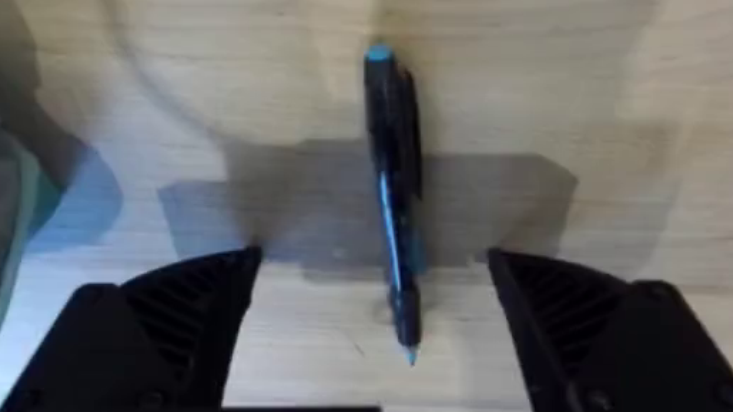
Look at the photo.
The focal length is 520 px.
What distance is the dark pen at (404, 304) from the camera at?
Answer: 21.4cm
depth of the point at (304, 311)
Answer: 23.0cm
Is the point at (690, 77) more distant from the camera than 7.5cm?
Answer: yes
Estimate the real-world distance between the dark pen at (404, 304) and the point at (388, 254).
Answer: 2.6cm
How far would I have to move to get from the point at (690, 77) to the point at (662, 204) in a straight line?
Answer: 5.0cm
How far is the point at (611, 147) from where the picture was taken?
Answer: 17.9cm
